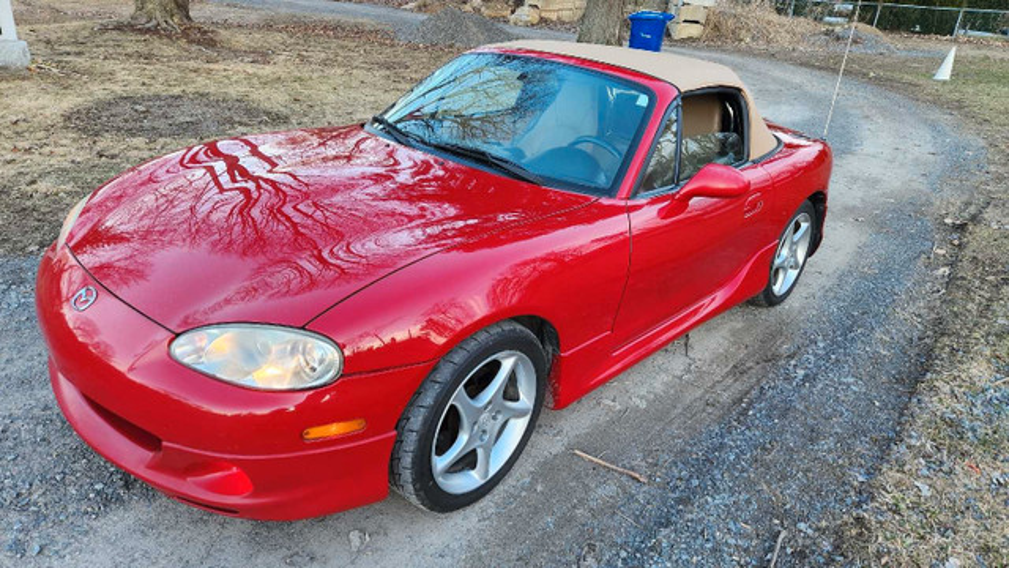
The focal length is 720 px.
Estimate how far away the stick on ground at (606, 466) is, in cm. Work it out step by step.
Edge pixels: (573, 451), (648, 481)
Real span: about 33.0 cm
Apparent span = sqrt((648 - 573)^2 + (481 - 451)^2) = 81 px
Depth = focal length * real span / apparent span = 720 * 33.0 / 81 = 293.3 cm
